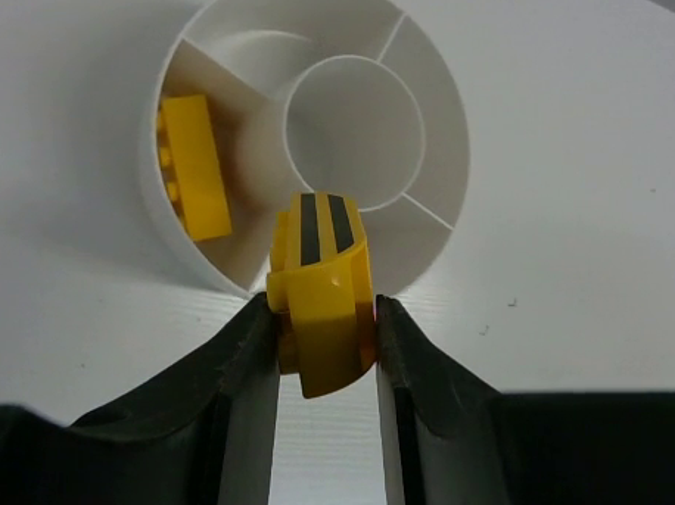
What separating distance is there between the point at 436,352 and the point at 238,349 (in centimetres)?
3.5

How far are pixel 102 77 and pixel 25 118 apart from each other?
4.2 centimetres

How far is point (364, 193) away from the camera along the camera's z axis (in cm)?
25.2

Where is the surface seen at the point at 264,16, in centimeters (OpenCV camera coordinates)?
(-3.7, -11.8, 28.7)

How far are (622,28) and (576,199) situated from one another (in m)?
0.15

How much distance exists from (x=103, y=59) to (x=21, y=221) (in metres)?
0.09

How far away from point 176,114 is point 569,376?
0.34m

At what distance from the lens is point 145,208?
0.30m

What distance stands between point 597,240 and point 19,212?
15.50 inches

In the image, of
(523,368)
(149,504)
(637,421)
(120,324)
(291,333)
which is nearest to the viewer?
(637,421)

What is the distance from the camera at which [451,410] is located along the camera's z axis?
2.96 inches

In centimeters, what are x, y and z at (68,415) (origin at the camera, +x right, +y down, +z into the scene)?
(-13.2, 8.0, 28.9)

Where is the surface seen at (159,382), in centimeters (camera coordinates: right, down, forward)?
(-2.7, 2.0, 9.0)

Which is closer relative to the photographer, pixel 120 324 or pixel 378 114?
pixel 378 114

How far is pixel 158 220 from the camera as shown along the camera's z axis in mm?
270

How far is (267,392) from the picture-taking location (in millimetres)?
117

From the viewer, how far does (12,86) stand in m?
0.28

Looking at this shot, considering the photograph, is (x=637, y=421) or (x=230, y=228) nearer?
(x=637, y=421)

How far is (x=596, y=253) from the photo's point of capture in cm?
44.5

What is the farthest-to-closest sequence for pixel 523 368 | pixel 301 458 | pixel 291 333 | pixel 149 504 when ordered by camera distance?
pixel 523 368 → pixel 301 458 → pixel 291 333 → pixel 149 504

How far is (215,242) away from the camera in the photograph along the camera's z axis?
0.27 m

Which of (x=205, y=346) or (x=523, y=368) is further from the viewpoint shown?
(x=523, y=368)

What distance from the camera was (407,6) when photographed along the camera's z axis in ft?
1.22
